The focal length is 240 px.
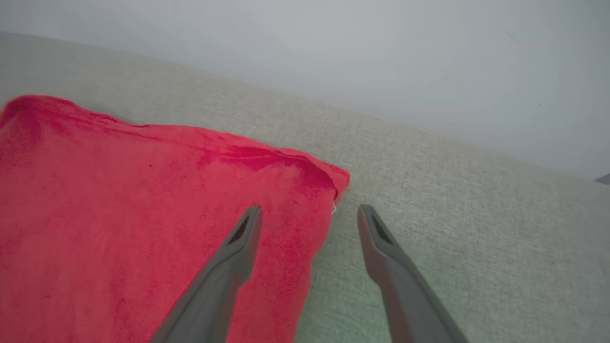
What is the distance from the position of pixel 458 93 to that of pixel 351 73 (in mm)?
137

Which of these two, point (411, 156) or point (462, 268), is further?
point (411, 156)

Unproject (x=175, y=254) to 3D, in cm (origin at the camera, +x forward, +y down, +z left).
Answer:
(15.3, 5.4, 8.3)

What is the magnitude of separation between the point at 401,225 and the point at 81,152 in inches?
10.61

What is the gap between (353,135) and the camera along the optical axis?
223 mm

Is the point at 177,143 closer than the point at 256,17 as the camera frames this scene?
Yes

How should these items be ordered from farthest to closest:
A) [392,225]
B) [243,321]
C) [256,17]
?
[256,17] > [392,225] > [243,321]

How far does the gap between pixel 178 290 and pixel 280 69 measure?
1.030 ft

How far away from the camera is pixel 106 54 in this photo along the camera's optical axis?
291 millimetres

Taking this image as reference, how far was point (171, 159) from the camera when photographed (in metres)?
0.200

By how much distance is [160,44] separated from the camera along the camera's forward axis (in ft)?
1.301

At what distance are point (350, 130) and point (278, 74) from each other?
19.7cm

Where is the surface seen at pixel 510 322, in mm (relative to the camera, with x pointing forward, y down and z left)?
(148, 98, -134)

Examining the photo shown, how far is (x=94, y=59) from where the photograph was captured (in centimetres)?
28.3

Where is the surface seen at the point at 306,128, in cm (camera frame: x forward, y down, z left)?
(22.5, -4.0, -0.3)

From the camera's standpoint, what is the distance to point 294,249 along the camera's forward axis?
16.0 cm

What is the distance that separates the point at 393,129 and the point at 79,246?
0.857 ft

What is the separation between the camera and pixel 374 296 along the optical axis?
152 mm

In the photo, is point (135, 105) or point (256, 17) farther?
point (256, 17)

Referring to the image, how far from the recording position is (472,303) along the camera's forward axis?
15.2 cm

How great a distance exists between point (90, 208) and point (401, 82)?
0.345 m

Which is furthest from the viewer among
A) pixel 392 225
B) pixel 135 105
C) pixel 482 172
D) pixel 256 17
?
pixel 256 17

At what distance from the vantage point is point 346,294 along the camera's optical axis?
15.3cm
